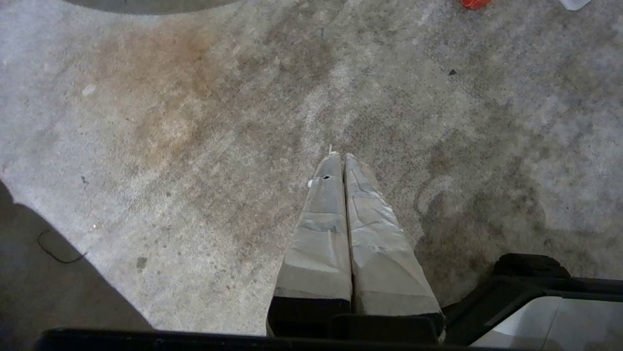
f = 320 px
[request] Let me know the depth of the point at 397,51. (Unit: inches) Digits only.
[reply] 22.8
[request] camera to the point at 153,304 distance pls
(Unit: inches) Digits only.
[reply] 22.9
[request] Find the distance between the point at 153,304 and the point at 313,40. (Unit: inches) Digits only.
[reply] 22.6
